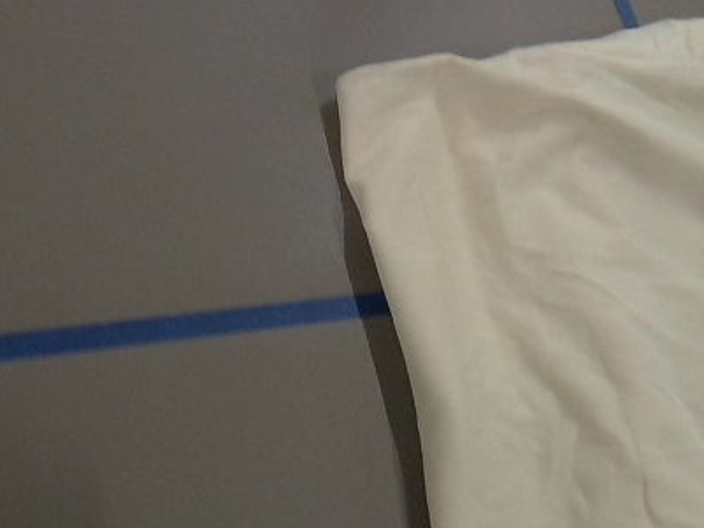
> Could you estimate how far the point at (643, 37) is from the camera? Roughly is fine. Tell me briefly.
Close to 411 mm.
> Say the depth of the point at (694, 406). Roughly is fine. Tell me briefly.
Roughly 333 mm.
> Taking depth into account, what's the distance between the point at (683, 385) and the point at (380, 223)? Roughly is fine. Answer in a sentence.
I get 140 mm.
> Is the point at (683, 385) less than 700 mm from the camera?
Yes
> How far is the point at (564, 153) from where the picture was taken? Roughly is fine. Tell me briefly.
Close to 358 mm.
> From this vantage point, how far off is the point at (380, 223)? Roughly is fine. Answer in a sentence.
Its depth is about 323 mm.
